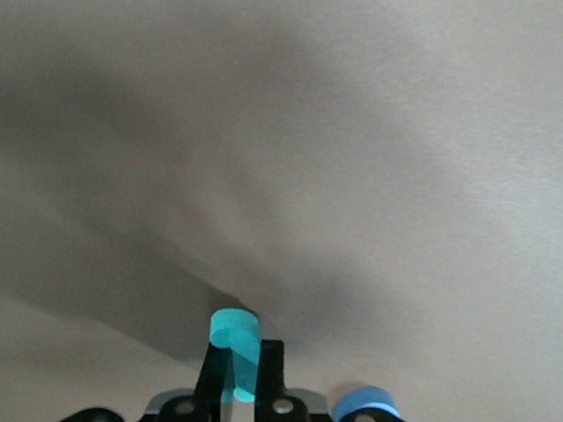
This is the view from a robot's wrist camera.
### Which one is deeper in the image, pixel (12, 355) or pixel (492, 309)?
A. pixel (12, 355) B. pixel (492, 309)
B

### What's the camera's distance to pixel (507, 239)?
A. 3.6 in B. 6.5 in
B

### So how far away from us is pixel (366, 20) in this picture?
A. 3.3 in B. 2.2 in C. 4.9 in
C

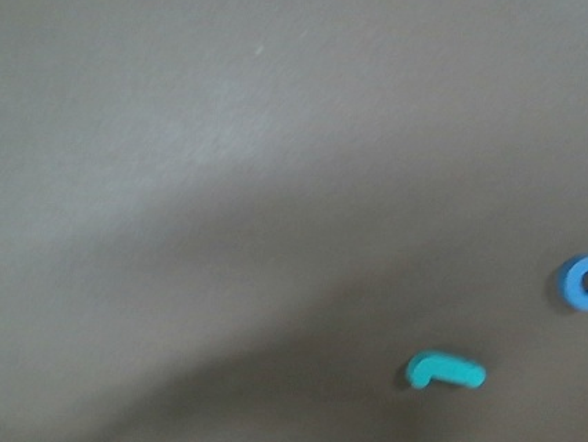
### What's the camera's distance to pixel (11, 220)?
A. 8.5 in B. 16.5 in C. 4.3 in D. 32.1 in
A

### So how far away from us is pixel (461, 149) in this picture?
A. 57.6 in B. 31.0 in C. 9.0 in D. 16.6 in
C

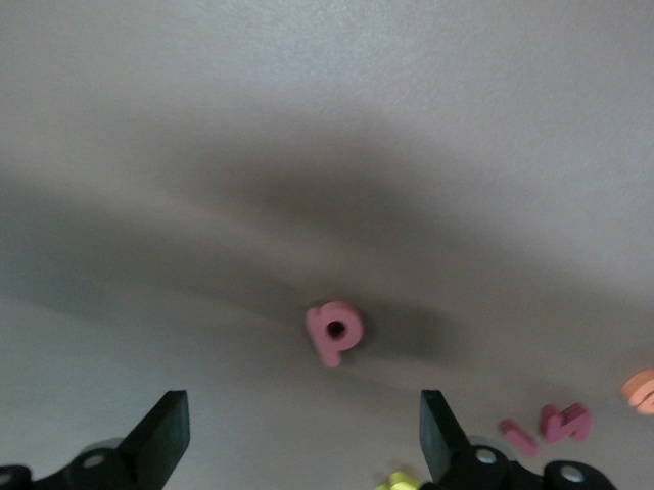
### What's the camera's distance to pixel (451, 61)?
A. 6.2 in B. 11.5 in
A

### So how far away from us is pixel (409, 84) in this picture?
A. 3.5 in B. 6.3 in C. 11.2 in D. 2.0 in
B

